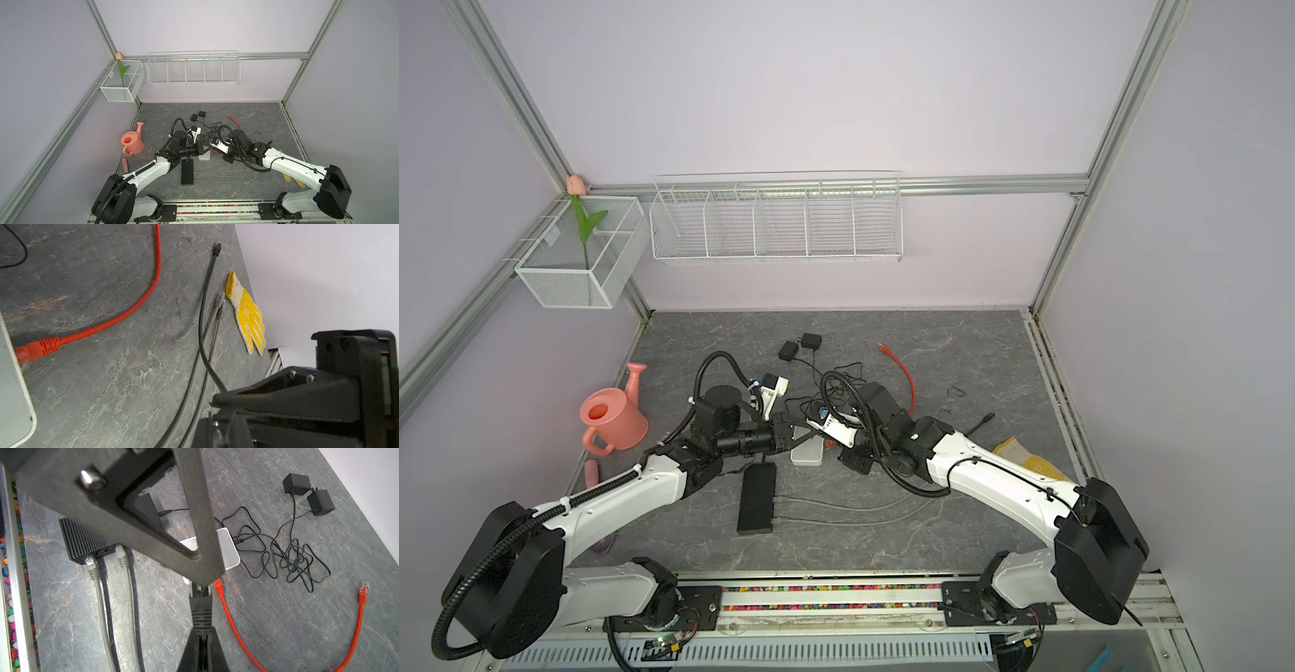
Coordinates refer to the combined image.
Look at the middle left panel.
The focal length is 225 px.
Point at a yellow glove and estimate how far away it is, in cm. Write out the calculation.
Pixel: (248, 314)
Edges: (231, 272), (263, 355)
Apparent size = sqrt((263 - 231)^2 + (355 - 272)^2) = 89 px
Real size ≈ 23.3 cm
Depth = focal length * real size / apparent size = 225 * 23.3 / 89 = 58.9 cm
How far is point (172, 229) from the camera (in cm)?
37.9
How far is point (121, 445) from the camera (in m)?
0.230
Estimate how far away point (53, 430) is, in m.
0.184
